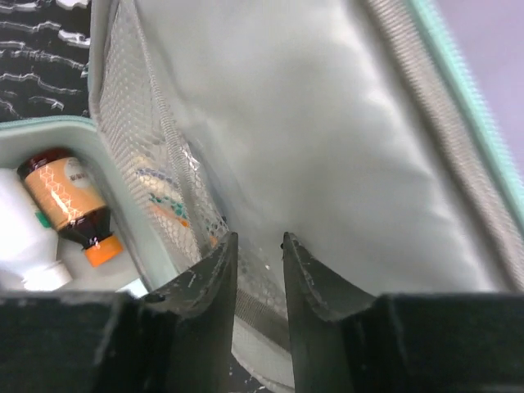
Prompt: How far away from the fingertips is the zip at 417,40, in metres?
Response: About 0.10 metres.

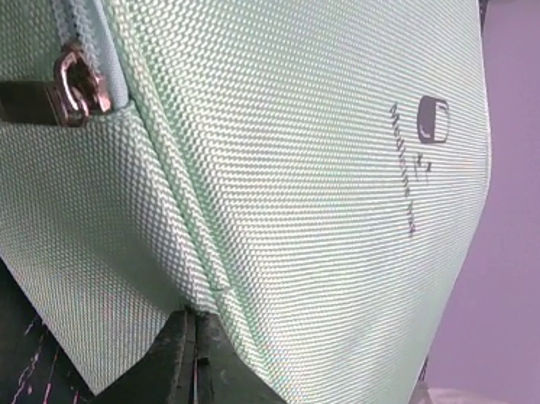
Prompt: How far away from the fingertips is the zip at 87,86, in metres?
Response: About 0.07 metres.

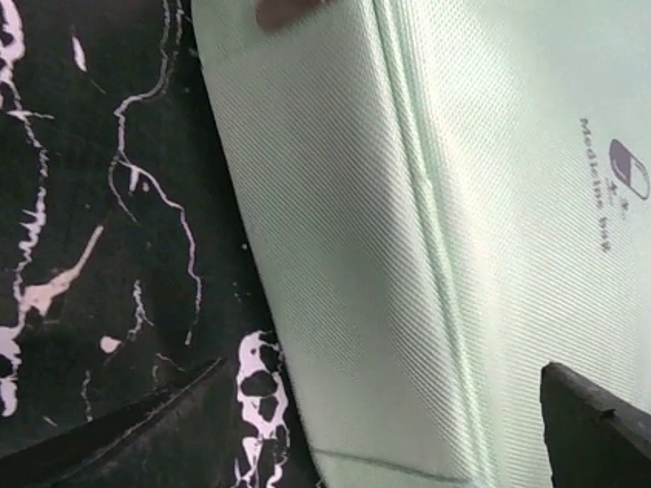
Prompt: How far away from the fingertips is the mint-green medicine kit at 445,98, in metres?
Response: About 0.09 metres.

